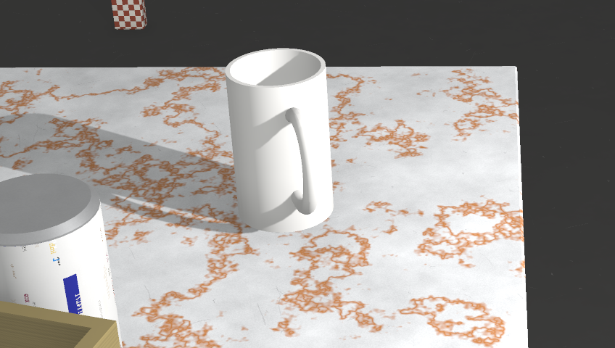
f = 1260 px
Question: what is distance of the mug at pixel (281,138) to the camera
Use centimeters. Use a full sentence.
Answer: The mug at pixel (281,138) appears at a camera distance of 81.2 centimeters.

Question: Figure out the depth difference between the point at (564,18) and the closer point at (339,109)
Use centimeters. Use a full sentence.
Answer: The range offset of the point at (564,18) beyond the point at (339,109) is 184.8 centimeters.

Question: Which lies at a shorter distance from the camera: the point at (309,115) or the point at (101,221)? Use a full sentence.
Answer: In the comparison between the point at (309,115) and the point at (101,221), the closer to the camera is the point at (101,221).

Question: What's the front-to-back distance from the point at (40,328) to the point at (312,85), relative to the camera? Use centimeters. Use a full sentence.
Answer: The difference in camera distance, the point at (312,85) minus the point at (40,328), is 16.9 centimeters.

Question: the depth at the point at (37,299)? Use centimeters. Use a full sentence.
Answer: Judging by eye, the point at (37,299) is 65.5 centimeters from the camera.

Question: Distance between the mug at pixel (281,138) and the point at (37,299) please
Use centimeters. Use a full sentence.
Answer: The direct distance between the mug at pixel (281,138) and the point at (37,299) works out to 21.9 centimeters.

